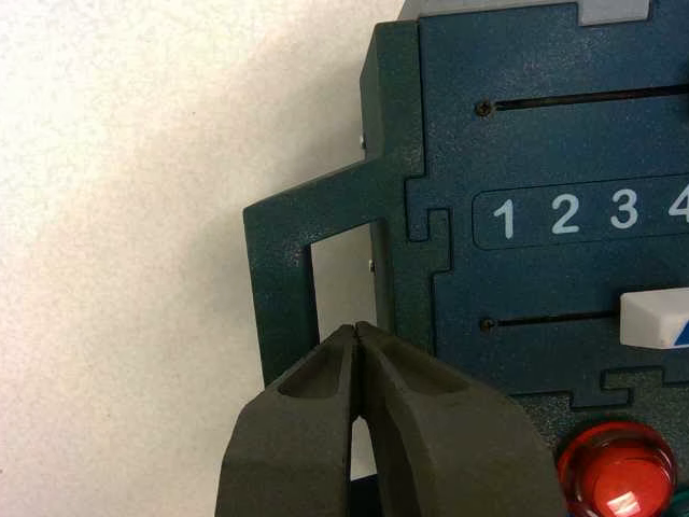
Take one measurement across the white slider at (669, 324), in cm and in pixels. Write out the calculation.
Real size ~ 1.5 cm
Endpoints: (666, 288), (671, 348)
Size in the image = sqrt((671 - 666)**2 + (348 - 288)**2) = 60 px
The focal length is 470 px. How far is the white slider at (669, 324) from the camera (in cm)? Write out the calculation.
Distance from the camera = focal length * real size / size in the image = 470 * 1.5 / 60 = 11.8 cm
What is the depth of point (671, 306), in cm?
11.3
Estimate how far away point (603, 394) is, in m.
0.128
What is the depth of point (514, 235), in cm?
11.8
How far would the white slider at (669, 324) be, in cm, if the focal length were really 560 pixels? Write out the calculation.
Distance from the camera = focal length * real size / size in the image = 560 * 1.5 / 60 = 14.0 cm
